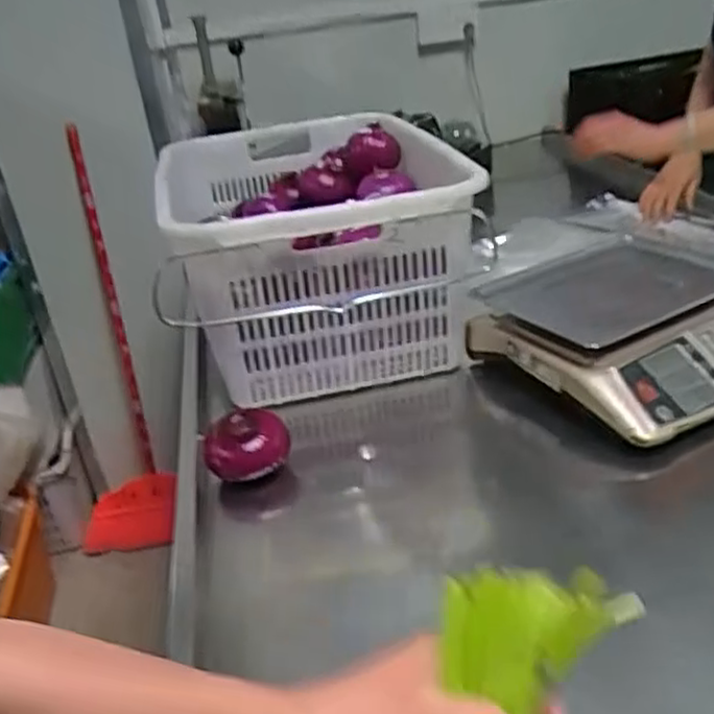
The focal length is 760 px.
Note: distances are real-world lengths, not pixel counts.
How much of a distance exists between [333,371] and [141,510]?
1.133 metres

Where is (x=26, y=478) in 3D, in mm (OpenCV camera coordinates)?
(-797, 293, 1822)

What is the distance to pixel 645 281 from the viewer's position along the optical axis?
111.2cm

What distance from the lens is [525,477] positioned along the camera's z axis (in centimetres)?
107.2

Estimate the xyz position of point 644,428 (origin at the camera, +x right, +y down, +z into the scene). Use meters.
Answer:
(0.348, 0.086, 0.914)

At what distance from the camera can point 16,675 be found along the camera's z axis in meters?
0.349

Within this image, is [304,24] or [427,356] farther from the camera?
[304,24]

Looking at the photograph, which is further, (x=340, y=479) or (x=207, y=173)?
(x=207, y=173)

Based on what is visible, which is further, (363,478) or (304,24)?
(304,24)

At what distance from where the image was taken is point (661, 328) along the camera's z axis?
1.006 metres

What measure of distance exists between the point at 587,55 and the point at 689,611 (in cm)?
168.3

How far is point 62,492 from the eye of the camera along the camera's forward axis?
1.987 m

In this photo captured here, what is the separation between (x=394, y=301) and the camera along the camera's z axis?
100.6 cm

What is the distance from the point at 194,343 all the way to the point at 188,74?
935mm

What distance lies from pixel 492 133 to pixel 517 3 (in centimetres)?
42.7

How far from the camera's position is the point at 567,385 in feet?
3.192

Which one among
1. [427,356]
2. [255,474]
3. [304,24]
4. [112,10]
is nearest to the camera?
[255,474]

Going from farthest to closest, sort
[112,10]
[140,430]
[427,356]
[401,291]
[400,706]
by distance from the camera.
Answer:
[140,430] → [112,10] → [427,356] → [401,291] → [400,706]

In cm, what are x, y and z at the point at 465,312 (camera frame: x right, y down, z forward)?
(15.0, -6.2, 105.0)

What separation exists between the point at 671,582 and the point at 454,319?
1.559 ft

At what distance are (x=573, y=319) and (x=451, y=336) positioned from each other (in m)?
0.220

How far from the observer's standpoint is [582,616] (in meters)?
0.345

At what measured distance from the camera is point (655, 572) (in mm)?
704
